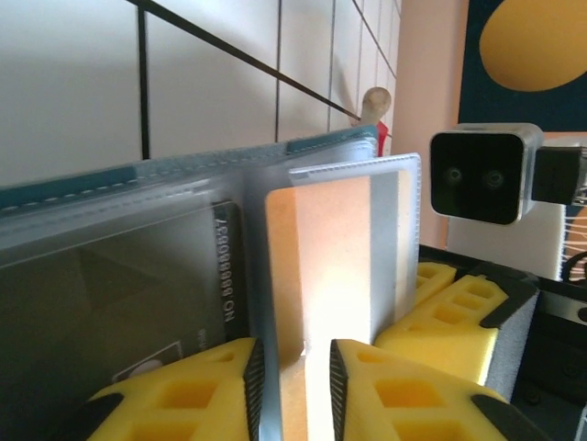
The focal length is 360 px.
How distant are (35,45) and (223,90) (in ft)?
0.256

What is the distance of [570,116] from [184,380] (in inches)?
29.71

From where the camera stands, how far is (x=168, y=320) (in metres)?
0.075

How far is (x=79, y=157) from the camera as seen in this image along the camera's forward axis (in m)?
0.094

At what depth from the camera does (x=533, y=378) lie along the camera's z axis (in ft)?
0.508

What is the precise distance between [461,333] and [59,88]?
5.23 inches

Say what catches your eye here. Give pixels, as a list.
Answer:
- tan-gold card (321, 266)

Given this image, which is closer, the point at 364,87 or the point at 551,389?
the point at 551,389

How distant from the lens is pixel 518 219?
15.4 centimetres

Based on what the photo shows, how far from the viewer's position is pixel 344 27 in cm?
30.9

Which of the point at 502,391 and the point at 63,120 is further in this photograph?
the point at 502,391

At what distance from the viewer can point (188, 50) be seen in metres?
0.130

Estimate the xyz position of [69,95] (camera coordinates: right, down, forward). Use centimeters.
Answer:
(-5.6, -3.2, 9.0)

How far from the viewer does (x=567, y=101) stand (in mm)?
604

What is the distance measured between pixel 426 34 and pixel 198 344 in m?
0.738

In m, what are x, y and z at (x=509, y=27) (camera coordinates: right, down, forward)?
(0.374, -0.335, 0.617)

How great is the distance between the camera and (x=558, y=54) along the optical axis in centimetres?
60.0

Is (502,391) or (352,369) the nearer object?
(352,369)
